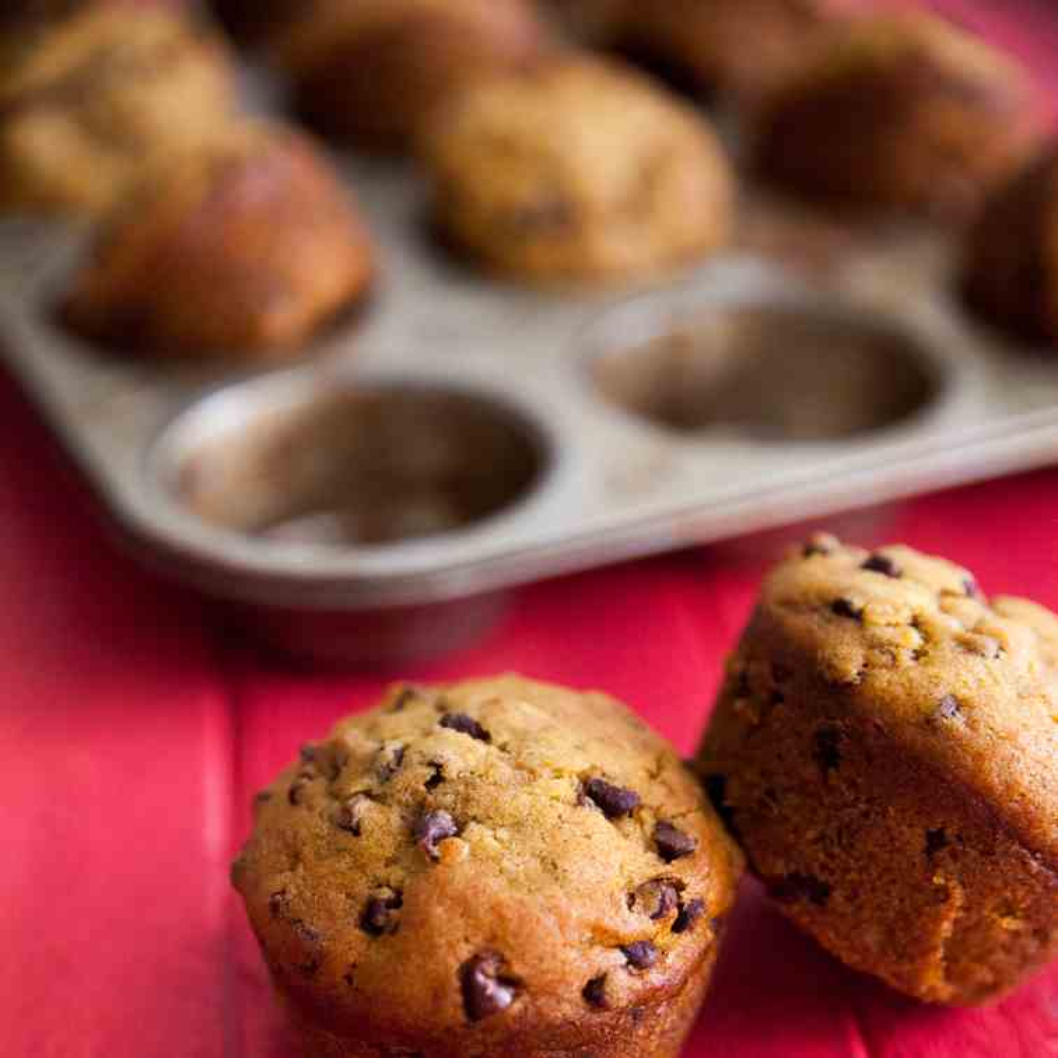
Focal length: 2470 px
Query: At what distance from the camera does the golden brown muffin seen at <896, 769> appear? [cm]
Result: About 32.0 cm.
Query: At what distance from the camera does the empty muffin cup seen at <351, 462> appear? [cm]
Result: About 47.6 cm.
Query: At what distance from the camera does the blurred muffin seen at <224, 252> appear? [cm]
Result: About 47.7 cm.
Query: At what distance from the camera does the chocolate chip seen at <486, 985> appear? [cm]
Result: About 30.8 cm.
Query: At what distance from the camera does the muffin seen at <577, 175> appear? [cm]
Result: About 50.6 cm.
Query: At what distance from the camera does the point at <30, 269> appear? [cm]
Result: About 50.6 cm.
